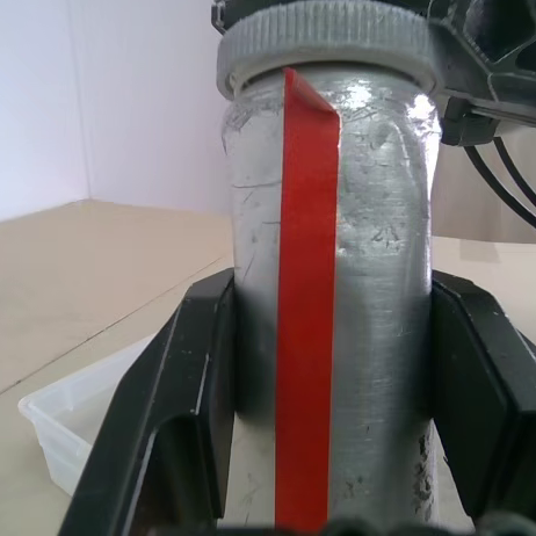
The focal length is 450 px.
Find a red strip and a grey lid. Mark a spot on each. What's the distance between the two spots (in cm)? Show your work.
Red strip: pixel (310, 123), depth ≈ 7.3 cm
Grey lid: pixel (325, 30), depth ≈ 7.2 cm
Offset across the image ≈ 1.5 cm
Depth offset = 7.3 − 7.2 = 0.1 cm
Straight-line distance = √(offset across the image² + depth offset²) = √(1.5² + 0.1²) = 1.5 cm
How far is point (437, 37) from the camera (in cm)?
8.4
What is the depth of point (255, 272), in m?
0.08
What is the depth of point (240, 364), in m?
0.08
